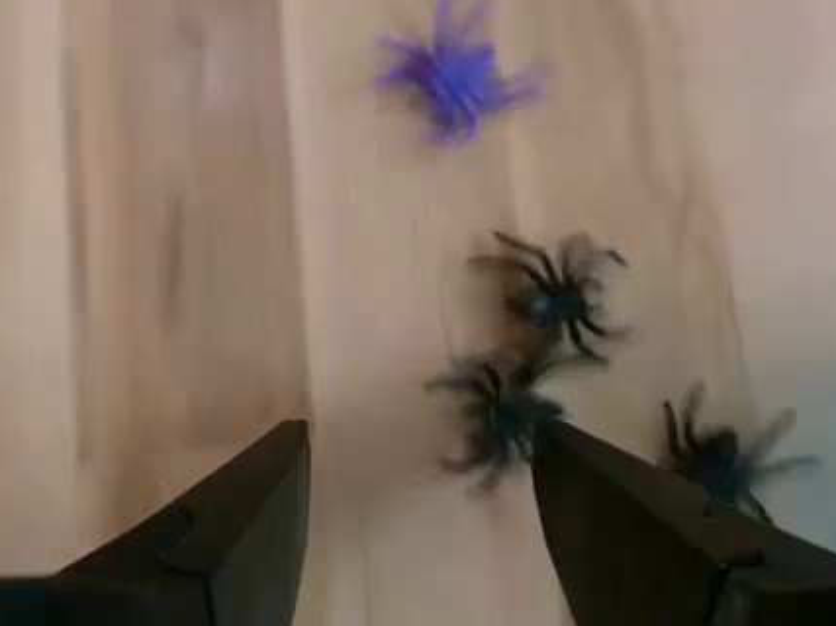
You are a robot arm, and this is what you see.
With respect to the black spider at (551, 306), the fingertips show up on the left side of the frame.
Toward the black spider at (551, 306), the purple spider at (451, 73) must move in the image in this vertical direction: down.
